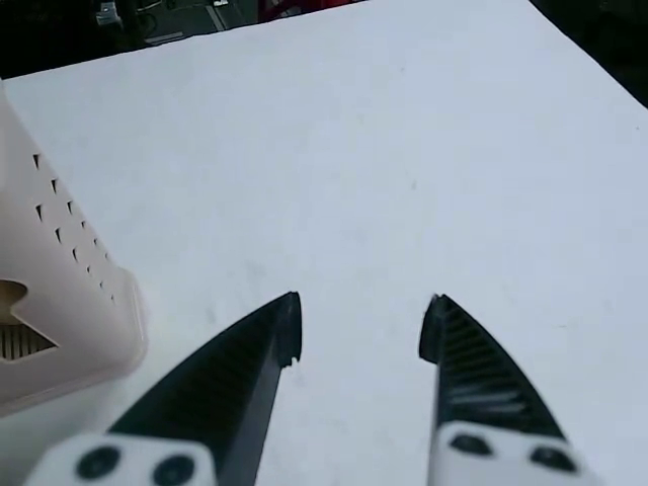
- camera depth of the spot at pixel (627, 294): 30.9cm.
- the spot at pixel (186, 23) vs the spot at pixel (443, 398) nearer: The spot at pixel (443, 398).
- farther of the spot at pixel (42, 179) and the spot at pixel (611, 416): The spot at pixel (611, 416).
- distance from the spot at pixel (611, 416) to the spot at pixel (627, 294): 8.7cm.
- est. distance the spot at pixel (443, 398) to the spot at pixel (42, 179): 17.3cm.
- camera-to-spot at pixel (542, 195) distance: 34.8cm.
